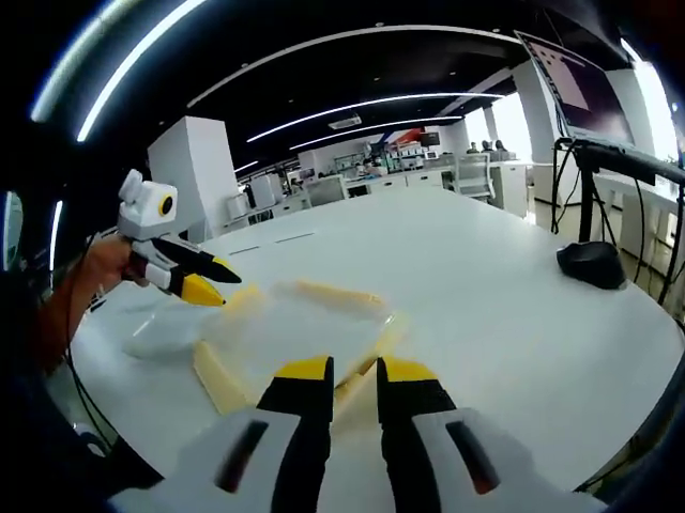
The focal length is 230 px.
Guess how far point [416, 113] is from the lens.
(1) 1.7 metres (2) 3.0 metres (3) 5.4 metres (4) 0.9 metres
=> 3
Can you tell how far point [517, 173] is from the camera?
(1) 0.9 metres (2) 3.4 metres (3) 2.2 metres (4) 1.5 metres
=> 3
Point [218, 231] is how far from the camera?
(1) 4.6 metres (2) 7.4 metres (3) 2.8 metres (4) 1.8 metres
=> 3
